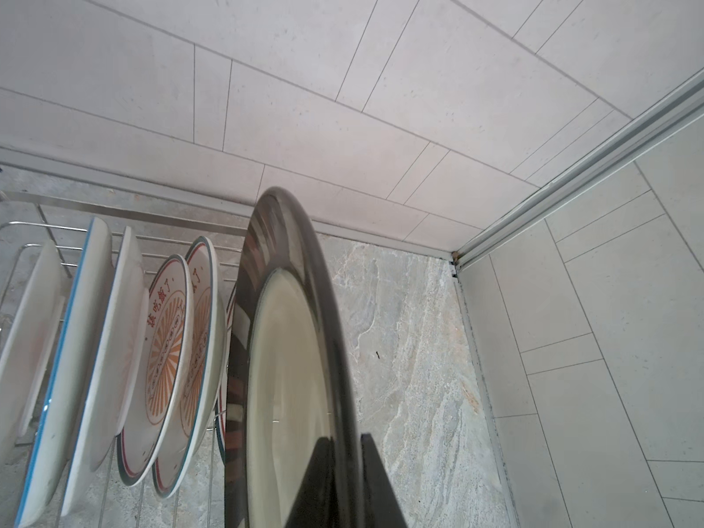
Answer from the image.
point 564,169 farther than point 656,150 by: 7.2 centimeters
